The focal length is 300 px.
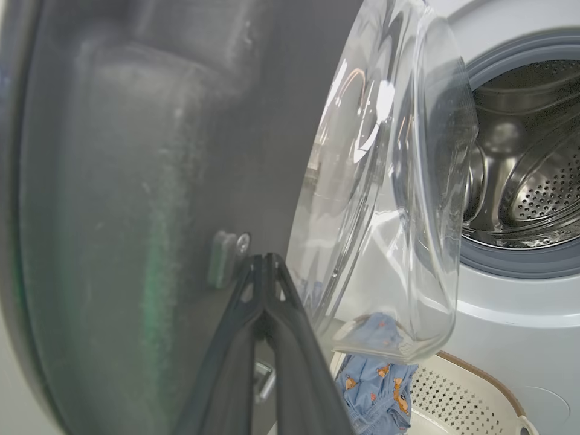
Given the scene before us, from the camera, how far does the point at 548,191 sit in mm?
671

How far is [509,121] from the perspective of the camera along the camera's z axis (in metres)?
0.63

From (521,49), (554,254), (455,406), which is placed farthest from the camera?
(455,406)

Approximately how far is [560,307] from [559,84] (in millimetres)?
394

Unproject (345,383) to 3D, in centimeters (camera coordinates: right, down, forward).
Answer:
(7.9, 24.1, 44.3)

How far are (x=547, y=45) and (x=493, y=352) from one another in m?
0.46

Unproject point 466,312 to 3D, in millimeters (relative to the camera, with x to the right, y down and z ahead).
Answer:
(286, 156, 506)

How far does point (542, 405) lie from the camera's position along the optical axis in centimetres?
51.1

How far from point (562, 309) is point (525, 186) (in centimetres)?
33.1

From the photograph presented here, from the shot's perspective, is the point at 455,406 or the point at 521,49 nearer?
the point at 521,49

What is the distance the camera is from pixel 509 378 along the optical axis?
520mm

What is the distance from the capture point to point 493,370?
0.53 meters

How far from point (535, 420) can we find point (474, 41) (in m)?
0.62

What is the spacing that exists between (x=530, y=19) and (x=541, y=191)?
1.585ft

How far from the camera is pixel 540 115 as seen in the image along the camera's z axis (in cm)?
59.6

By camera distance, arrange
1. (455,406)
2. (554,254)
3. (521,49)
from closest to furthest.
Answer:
(521,49) < (554,254) < (455,406)

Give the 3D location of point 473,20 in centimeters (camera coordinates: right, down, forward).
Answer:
(21.1, -22.6, 34.2)

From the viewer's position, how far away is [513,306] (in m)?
0.48

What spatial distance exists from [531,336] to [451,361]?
12.6cm

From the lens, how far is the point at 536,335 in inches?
18.51

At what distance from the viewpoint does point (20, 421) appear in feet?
1.36

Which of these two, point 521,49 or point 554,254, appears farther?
point 554,254
